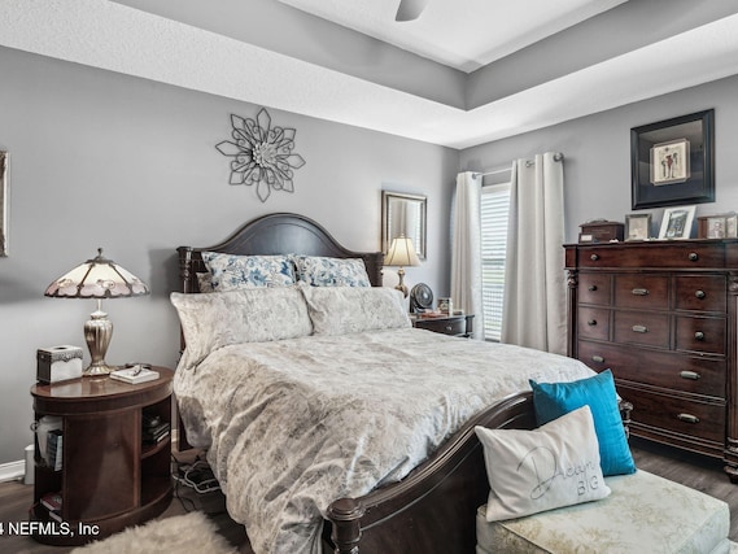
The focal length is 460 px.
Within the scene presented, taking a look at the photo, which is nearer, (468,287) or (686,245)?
(686,245)

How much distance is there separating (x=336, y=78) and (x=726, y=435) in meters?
3.22

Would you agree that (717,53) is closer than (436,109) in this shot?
Yes

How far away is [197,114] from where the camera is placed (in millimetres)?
3257

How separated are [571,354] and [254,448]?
2.54 m

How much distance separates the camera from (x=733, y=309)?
262 centimetres

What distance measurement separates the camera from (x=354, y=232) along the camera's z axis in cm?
409

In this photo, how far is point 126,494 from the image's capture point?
213cm

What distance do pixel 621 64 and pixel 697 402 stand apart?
6.92 feet

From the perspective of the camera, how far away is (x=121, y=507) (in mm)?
2118

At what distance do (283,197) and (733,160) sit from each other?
10.2 ft

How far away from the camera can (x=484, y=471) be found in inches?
66.3

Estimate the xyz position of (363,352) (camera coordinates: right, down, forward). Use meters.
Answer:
(-0.03, 0.40, 2.45)

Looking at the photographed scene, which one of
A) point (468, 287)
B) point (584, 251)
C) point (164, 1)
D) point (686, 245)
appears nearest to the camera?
point (164, 1)

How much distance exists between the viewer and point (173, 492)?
242cm

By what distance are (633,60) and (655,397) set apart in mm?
2097

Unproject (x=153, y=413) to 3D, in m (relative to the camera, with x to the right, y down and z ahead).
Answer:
(-1.15, 0.73, 2.47)

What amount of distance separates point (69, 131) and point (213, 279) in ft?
4.00

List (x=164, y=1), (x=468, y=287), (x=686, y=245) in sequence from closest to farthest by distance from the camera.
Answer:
1. (x=164, y=1)
2. (x=686, y=245)
3. (x=468, y=287)

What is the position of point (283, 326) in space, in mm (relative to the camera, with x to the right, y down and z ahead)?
(-517, 298, 2785)

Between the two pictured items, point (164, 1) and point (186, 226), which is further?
point (186, 226)

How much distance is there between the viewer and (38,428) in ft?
6.91

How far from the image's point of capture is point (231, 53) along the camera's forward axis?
107 inches
